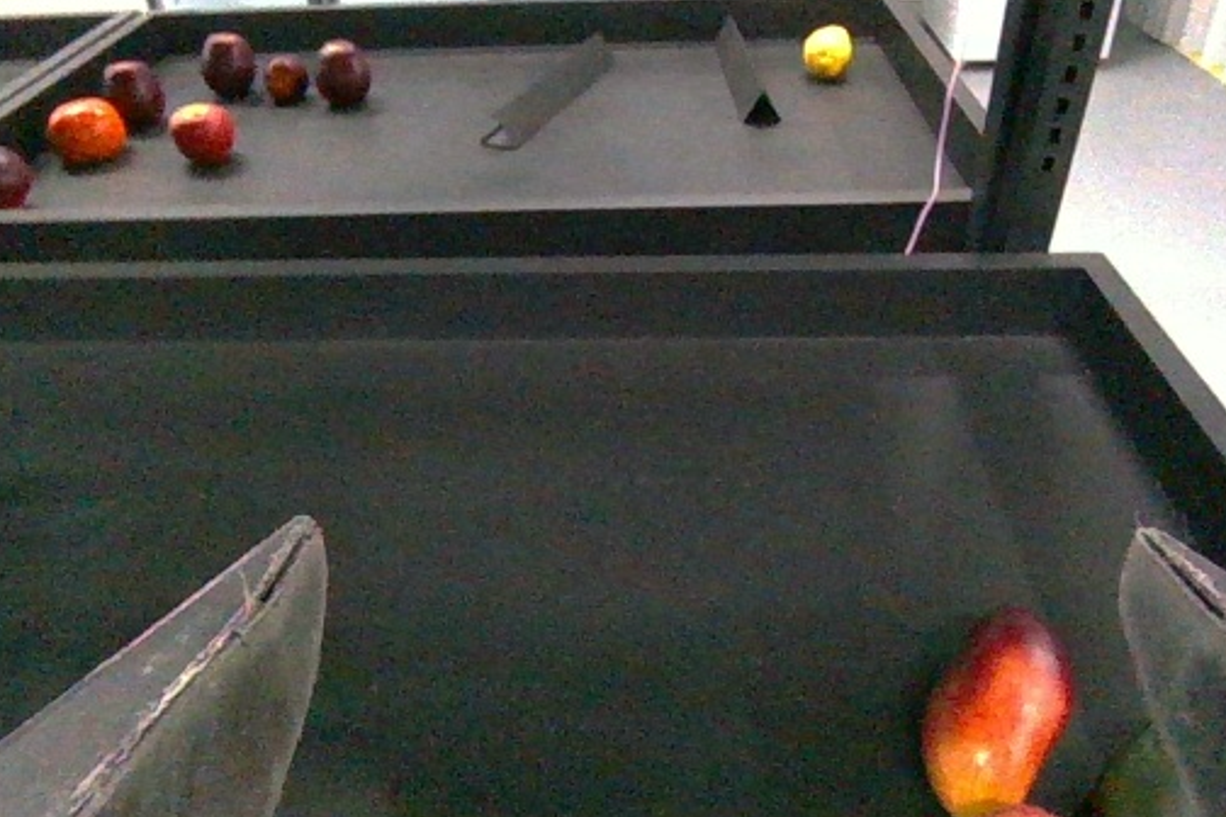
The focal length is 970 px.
I'd like the real length of the orange-red fruit at (1000, 706), please.
A. 0.058 m
B. 0.208 m
C. 0.110 m
D. 0.393 m
C.
